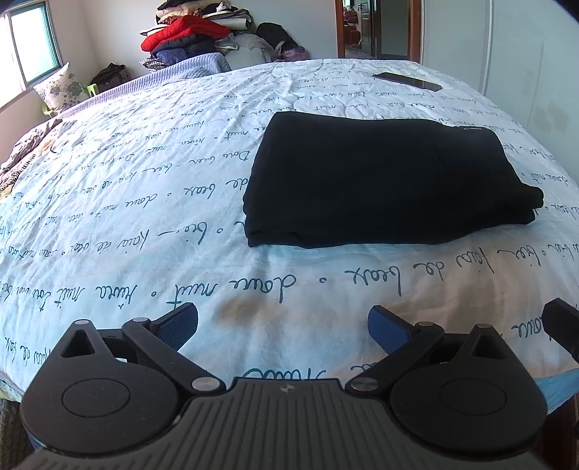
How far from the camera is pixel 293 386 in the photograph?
6.0cm

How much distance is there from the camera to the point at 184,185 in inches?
11.23

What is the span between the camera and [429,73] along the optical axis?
0.545 m

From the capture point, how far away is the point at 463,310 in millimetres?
141

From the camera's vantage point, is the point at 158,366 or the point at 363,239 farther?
the point at 363,239

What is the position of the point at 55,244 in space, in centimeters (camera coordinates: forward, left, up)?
(25.0, 29.3, -0.4)

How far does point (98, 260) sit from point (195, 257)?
107mm

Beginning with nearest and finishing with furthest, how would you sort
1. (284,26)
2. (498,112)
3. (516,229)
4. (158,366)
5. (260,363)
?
(158,366), (260,363), (516,229), (498,112), (284,26)

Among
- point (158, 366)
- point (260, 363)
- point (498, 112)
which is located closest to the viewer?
point (158, 366)

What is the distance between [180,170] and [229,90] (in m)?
0.337

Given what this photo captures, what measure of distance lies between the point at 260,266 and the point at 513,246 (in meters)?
0.215

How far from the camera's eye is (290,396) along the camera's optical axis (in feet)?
0.184

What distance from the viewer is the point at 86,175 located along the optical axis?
365 mm

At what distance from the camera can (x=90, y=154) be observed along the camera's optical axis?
16.59 inches

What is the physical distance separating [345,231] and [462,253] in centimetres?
9.2

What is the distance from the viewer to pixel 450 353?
0.256 ft

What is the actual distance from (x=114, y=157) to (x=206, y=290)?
1.202 ft

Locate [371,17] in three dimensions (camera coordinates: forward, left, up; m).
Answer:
(2.868, -1.283, 3.386)

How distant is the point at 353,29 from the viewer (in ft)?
10.675

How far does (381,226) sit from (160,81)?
4.531ft

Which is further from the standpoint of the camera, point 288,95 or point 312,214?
point 288,95

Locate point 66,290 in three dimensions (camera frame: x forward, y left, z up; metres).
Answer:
(0.187, 0.205, -0.046)
